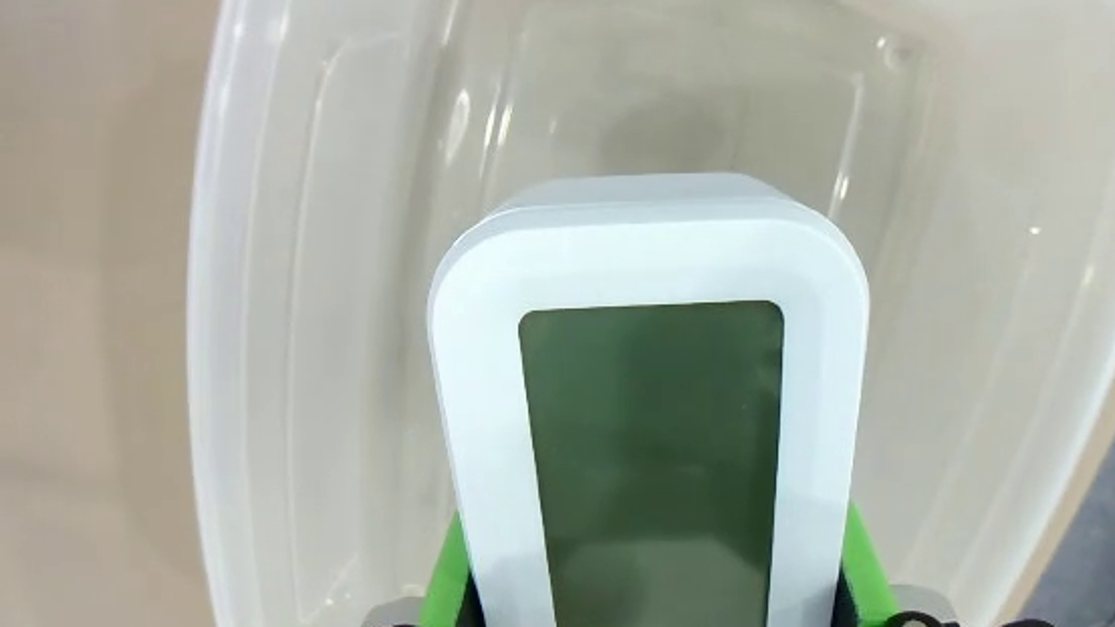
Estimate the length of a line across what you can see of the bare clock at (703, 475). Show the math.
Physical span ≈ 6.0 cm
Opposite edges: (453, 478), (849, 474)
Span in the image = sqrt((849 - 453)^2 + (478 - 474)^2) = 396 px
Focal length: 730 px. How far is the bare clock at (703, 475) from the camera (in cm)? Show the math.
Depth = focal length * physical span / span in the image = 730 * 6.0 / 396 = 11.1 cm
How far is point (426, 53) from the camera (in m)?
0.22
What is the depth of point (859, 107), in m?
0.23
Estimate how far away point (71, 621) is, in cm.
30.9
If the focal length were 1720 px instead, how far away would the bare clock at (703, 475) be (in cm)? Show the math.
Depth = focal length * physical span / span in the image = 1720 * 6.0 / 396 = 26.1 cm
